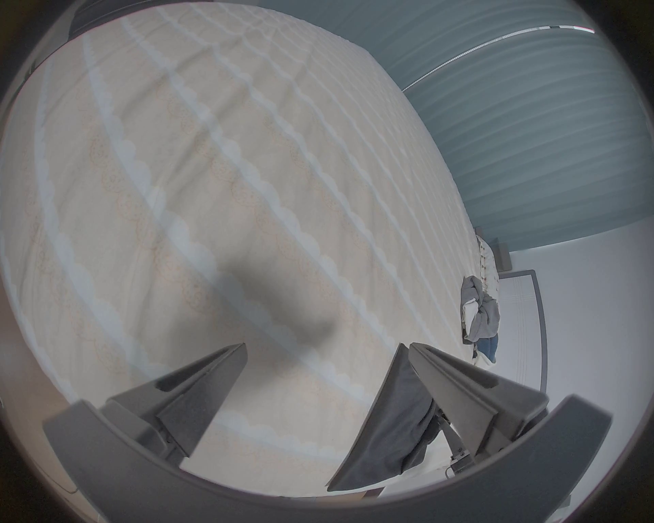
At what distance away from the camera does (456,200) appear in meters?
0.780

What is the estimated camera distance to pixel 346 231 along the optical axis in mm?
197

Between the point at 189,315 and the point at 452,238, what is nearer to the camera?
the point at 189,315

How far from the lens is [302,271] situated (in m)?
0.154

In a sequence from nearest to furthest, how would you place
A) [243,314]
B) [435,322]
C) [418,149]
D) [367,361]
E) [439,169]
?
1. [243,314]
2. [367,361]
3. [435,322]
4. [418,149]
5. [439,169]

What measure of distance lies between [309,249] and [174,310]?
0.117m

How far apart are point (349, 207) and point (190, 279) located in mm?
177

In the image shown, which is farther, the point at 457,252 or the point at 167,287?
the point at 457,252

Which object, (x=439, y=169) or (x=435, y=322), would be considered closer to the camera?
(x=435, y=322)

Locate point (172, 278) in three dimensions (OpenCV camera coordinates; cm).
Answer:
(-9.9, 1.1, 9.1)

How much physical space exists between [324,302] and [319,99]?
29.1 centimetres

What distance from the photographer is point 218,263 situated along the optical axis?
0.112 metres

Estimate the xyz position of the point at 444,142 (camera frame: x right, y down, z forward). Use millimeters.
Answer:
(883, -893, 1008)

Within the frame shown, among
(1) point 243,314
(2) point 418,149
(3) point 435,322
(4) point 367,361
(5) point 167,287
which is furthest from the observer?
(2) point 418,149

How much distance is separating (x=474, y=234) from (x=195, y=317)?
1.514m

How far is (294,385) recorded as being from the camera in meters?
0.128

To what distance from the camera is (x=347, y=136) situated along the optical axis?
0.771 feet

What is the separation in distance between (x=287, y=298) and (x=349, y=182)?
165mm

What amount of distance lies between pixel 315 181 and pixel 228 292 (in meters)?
0.140

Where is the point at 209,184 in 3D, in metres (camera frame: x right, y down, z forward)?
(-0.089, -0.059, 0.114)

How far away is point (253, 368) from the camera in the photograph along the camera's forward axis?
0.368 ft

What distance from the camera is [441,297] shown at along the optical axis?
364 millimetres

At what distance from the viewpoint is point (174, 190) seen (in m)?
0.097
